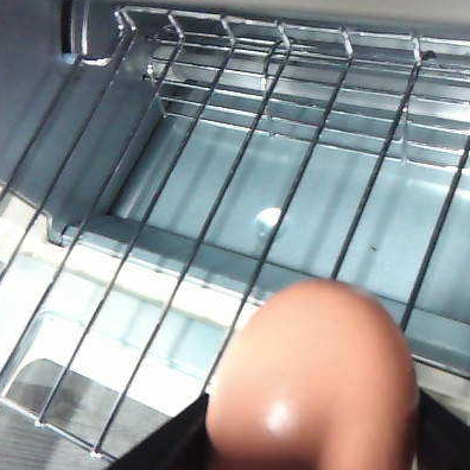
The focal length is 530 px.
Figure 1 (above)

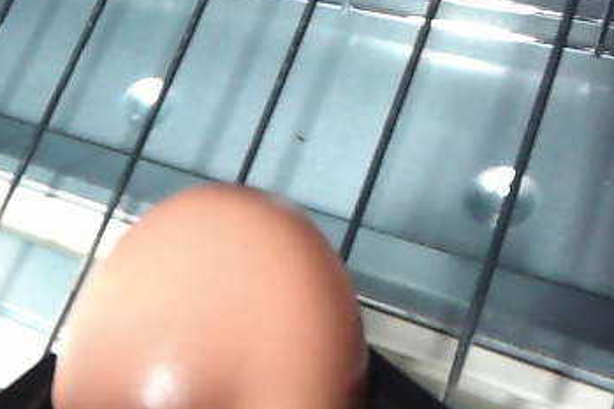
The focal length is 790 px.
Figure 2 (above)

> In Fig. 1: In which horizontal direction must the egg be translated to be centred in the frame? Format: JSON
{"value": "left"}
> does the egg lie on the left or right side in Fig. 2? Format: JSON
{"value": "left"}
